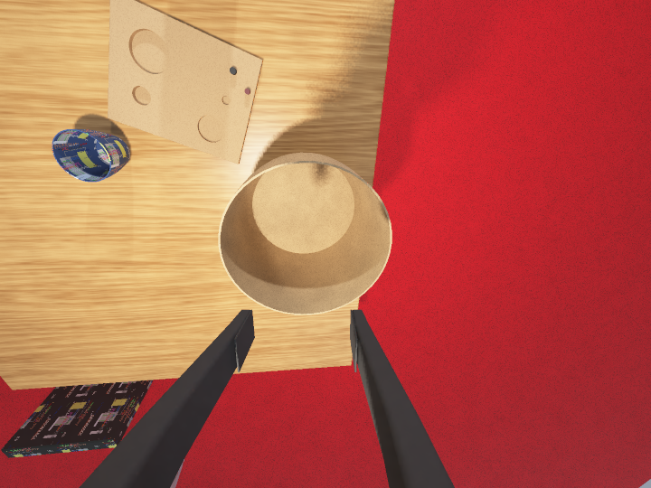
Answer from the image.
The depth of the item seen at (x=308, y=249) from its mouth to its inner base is 14.0 cm.
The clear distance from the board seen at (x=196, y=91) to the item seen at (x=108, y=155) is 1.9 cm.
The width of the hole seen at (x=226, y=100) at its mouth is 1.0 cm.
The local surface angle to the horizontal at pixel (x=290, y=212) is 0°.
